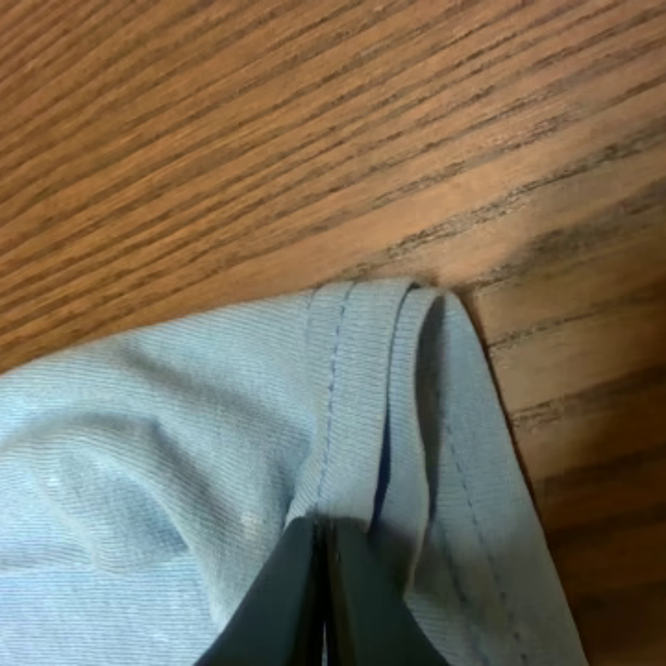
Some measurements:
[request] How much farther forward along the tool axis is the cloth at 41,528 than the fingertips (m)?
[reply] 0.023 m
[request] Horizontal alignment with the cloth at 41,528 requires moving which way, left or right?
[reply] left
